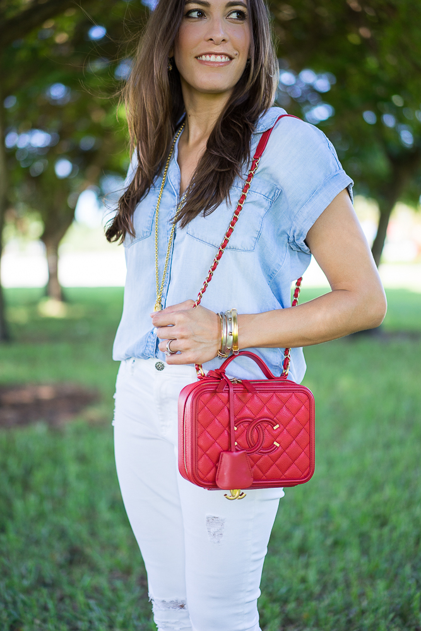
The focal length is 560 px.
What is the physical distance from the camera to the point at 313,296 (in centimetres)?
1786

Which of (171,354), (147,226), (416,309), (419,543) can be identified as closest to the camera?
(171,354)

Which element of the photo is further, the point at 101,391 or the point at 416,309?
the point at 416,309

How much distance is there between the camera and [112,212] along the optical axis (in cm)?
186

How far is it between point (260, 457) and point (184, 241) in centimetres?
58

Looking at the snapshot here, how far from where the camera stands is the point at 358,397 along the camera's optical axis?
20.0 feet

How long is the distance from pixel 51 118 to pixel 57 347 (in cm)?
417

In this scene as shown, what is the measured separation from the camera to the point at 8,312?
14.5 m

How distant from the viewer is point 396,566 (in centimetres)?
299

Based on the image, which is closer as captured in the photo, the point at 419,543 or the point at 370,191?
the point at 419,543

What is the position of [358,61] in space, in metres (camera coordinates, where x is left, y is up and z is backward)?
(-1.57, 2.69, -5.95)

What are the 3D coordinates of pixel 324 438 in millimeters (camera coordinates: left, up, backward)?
(-997, -1076, -4906)

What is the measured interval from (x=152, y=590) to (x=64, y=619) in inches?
45.3

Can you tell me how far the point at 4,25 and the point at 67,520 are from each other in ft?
12.8

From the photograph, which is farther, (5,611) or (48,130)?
(48,130)

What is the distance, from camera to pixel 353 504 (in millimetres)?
3701

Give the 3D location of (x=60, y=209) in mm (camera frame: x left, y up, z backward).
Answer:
(4117, 2897, -15414)

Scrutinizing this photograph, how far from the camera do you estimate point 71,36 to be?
606 cm

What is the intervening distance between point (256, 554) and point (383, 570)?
188cm

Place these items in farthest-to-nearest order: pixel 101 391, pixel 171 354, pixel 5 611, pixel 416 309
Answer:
pixel 416 309 > pixel 101 391 > pixel 5 611 > pixel 171 354

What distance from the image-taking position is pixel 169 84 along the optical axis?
1750 millimetres

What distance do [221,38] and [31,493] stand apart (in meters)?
3.22

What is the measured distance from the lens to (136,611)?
264cm
